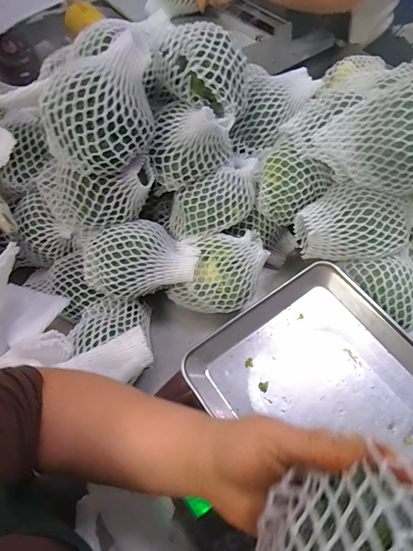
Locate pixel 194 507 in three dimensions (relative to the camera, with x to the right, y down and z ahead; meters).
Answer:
(-0.014, 0.275, 0.381)

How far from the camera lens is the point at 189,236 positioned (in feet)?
1.669

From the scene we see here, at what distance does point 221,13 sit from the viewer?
33.12 inches

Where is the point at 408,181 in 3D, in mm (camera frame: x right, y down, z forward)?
(261, -122, 420)

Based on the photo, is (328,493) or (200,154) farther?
(200,154)

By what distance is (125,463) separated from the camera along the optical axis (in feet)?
0.880

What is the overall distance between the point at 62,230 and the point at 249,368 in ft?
1.139

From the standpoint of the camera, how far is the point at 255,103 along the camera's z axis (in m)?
0.499

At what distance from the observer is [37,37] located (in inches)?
37.35

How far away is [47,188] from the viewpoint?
1.584 ft

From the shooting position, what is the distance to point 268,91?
506mm

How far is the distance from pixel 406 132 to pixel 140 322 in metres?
0.424

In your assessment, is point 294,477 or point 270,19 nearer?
point 294,477

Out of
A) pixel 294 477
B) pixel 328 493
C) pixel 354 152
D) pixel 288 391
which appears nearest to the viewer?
pixel 328 493

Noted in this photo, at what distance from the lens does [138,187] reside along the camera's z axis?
17.79 inches

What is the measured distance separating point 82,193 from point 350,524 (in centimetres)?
44.2

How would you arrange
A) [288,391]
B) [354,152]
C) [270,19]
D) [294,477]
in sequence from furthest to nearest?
[270,19], [354,152], [288,391], [294,477]

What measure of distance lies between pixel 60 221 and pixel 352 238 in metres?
0.430

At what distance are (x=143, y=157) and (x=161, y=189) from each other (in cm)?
6.1

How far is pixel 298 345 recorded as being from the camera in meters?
0.391

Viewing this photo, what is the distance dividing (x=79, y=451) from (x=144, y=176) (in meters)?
0.351

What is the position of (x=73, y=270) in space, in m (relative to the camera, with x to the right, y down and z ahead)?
(-0.203, -0.007, 0.498)
